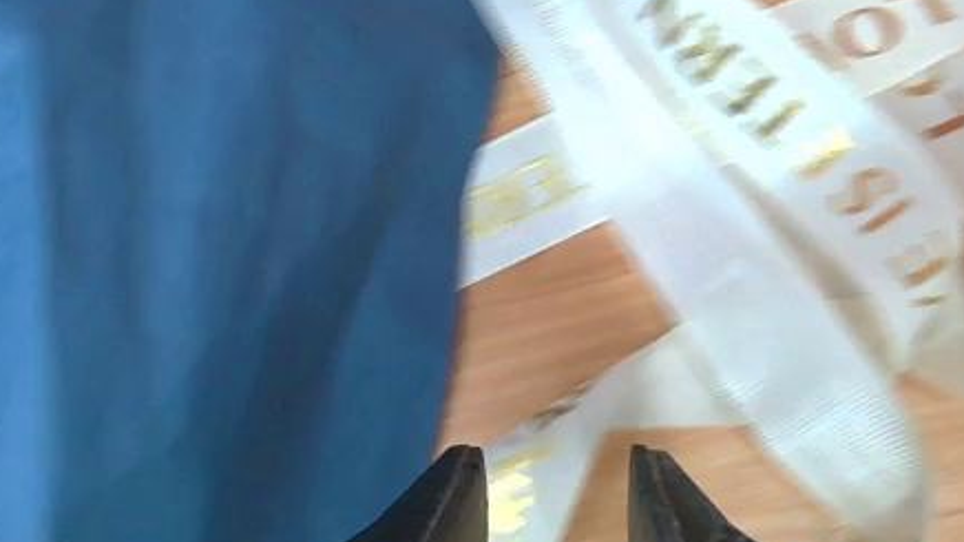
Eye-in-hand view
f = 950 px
If the cream woven ribbon at (792, 195) must leave the photo by the nearest side, which way does it travel, left or right? right
When the cream woven ribbon at (792, 195) is dragged toward the photo's centre, which side of it trails, right or left? right
Suppose the picture is shown in a mirror. Does the blue paper at (63, 76) then appear on the left? no
